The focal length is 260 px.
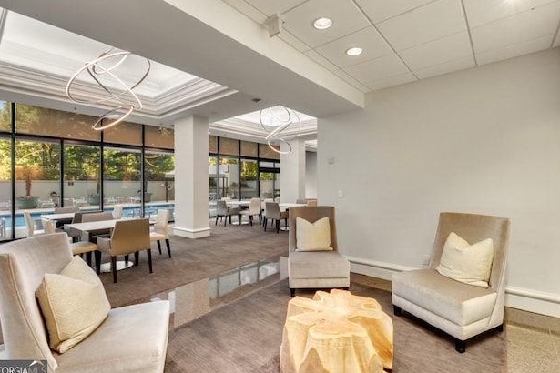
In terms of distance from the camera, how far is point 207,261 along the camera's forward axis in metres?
4.55

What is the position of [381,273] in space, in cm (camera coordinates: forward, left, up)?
(382, -150, -128)

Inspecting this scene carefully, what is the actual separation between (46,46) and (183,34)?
4.01 meters

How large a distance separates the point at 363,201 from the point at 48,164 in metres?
7.36

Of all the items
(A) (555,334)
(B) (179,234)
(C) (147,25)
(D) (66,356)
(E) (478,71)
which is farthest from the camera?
(B) (179,234)

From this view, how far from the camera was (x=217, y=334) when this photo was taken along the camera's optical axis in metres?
2.37

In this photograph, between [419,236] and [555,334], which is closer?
[555,334]

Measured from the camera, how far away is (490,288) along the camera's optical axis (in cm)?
234

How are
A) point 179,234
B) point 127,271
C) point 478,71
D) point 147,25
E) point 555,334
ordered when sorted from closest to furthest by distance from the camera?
point 147,25 < point 555,334 < point 478,71 < point 127,271 < point 179,234

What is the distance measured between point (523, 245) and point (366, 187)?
1877 mm

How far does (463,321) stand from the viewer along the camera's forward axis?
2.08 metres

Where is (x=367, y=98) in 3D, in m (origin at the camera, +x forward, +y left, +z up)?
(4.00, -1.35, 1.36)

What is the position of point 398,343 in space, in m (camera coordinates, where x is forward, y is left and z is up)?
(2.22, -1.01, -1.34)

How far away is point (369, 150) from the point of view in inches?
157

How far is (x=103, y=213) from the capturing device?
479 cm

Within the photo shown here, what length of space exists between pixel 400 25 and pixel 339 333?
8.43 ft

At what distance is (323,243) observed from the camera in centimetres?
354

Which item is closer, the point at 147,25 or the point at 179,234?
the point at 147,25

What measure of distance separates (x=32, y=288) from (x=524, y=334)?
3.80m

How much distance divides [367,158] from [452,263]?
74.7 inches

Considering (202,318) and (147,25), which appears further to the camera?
(202,318)

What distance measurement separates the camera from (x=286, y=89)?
3.27 meters

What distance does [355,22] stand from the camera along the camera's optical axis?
2293 millimetres
